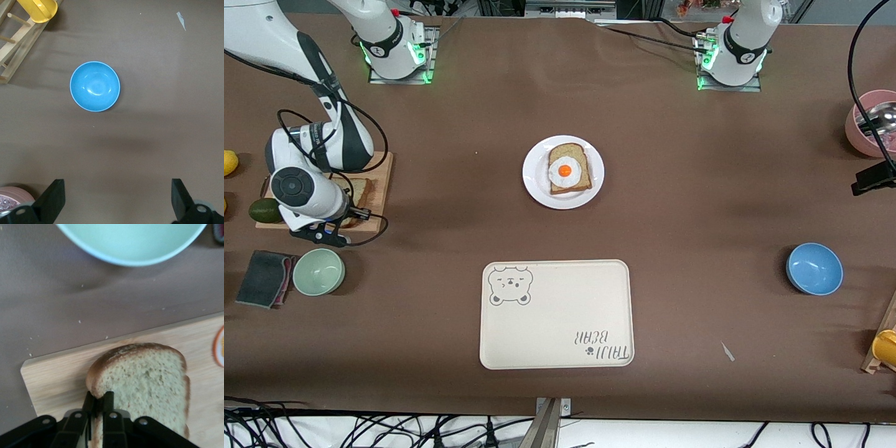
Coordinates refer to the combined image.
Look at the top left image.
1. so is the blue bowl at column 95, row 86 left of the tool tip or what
Yes.
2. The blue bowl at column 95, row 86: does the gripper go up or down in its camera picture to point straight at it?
Up.
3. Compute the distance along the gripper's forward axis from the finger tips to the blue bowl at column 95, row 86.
About 0.368 m.
